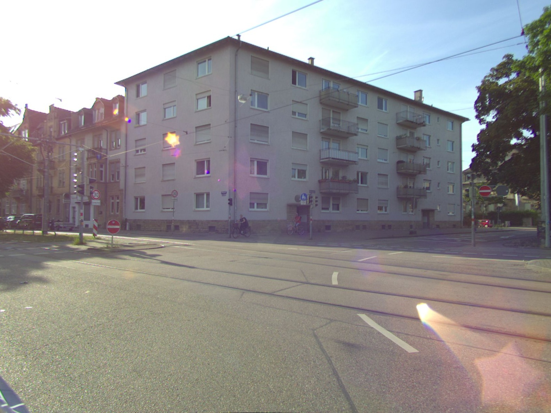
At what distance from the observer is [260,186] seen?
29.7 metres

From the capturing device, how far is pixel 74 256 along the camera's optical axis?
1169 cm

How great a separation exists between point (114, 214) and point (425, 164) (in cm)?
3688

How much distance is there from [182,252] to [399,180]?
34177mm

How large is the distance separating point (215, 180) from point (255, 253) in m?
16.3

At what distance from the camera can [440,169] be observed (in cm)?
4693

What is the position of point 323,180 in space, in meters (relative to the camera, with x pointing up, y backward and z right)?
(2.38, -33.11, 4.59)

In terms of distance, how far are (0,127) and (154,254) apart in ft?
78.5

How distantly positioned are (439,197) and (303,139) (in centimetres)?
2414

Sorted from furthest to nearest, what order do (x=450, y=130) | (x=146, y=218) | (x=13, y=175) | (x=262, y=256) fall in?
(x=450, y=130) → (x=146, y=218) → (x=13, y=175) → (x=262, y=256)

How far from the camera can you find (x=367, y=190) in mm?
38052

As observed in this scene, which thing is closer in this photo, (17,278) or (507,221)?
(17,278)

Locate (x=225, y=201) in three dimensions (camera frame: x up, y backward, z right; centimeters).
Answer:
(42, -2794, -409)

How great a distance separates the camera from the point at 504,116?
20.5 metres

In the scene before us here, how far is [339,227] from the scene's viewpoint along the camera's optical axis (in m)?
35.4

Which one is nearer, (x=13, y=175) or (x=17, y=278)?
(x=17, y=278)

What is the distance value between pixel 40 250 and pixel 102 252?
3.14m

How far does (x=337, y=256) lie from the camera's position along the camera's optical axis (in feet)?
40.2

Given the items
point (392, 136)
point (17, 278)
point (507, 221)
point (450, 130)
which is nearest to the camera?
point (17, 278)

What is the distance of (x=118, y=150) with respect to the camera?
3684cm

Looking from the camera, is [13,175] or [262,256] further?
[13,175]

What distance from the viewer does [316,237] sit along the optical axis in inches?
1067

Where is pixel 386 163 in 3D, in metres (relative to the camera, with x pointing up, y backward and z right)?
(4.78, -40.27, 12.87)
